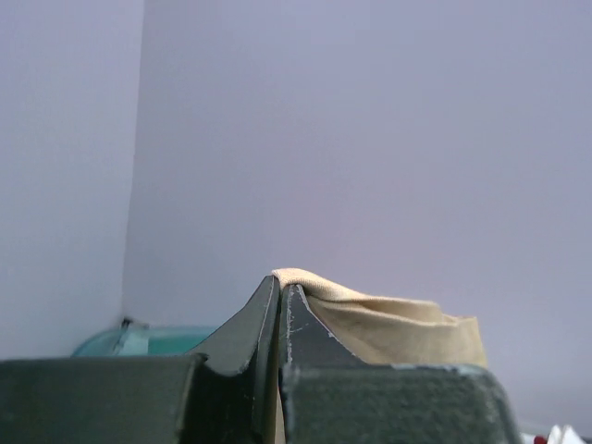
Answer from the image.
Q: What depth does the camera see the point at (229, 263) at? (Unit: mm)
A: By my estimate, the point at (229, 263) is 693 millimeters from the camera.
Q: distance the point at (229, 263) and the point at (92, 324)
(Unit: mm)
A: The 3D distance between the point at (229, 263) and the point at (92, 324) comes to 268 millimeters.
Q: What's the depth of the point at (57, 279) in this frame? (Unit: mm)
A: Along the camera's viewing axis, the point at (57, 279) is 484 millimeters out.
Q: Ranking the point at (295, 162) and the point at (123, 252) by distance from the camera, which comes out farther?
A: Out of the point at (295, 162) and the point at (123, 252), the one further from the camera is the point at (123, 252).
